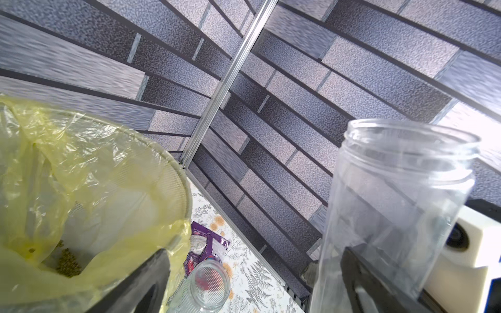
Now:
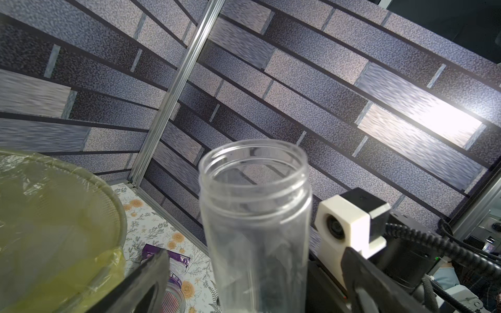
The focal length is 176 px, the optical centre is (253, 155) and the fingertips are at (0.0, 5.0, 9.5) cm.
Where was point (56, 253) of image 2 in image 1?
[131, 215]
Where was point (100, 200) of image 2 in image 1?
[169, 174]
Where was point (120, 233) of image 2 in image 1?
[187, 206]
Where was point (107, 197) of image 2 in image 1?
[175, 172]
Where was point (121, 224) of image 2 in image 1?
[188, 198]
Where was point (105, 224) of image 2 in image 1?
[172, 196]
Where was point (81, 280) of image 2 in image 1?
[160, 242]
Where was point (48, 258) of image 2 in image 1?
[125, 218]
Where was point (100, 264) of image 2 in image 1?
[173, 231]
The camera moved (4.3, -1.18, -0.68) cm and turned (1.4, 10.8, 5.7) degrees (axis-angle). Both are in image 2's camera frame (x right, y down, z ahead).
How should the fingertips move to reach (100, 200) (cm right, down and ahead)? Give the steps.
Match in image 1: (169, 174)
Lens distortion: small
With the camera's turn undone = (169, 174) rotated by (-1.4, -10.8, -5.7) degrees = (126, 192)
Parallax in x = 126 - 100 = 26 px
Pixels from centre = 126 - 253 = -127 px
Depth = (focal length * move right - pixels from centre * move ahead) / parallax = (176 * 4.3 - (-127) * (-0.68)) / 26 = (756.8 - 86.36) / 26 = 670.44 / 26 = 25.8 cm
Right of the camera ~ -22.4 cm
Down from the camera ~ 6.2 cm
Offset = (right, down, depth) - fingertips = (-22.4, 6.2, 25.8) - (0.0, 5.0, 9.5) = (-22.4, 1.2, 16.3) cm
Is that point where the fingertips would close? no
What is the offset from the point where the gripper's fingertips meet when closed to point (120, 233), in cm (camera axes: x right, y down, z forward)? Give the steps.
Match in image 1: (187, 206)
Lens distortion: small
With the camera's turn undone = (187, 206) rotated by (-1.4, -10.8, -5.7) degrees = (152, 224)
Parallax in x = 152 - 120 = 32 px
Pixels from centre = 152 - 253 = -101 px
Depth = (focal length * move right - pixels from centre * move ahead) / parallax = (176 * 4.3 - (-101) * (-0.68)) / 32 = (756.8 - 68.68) / 32 = 688.12 / 32 = 21.5 cm
Right of the camera ~ -16.2 cm
Down from the camera ~ 8.9 cm
Offset = (right, down, depth) - fingertips = (-16.2, 8.9, 21.5) - (0.0, 5.0, 9.5) = (-16.2, 3.9, 12.0) cm
Is that point where the fingertips would close? no
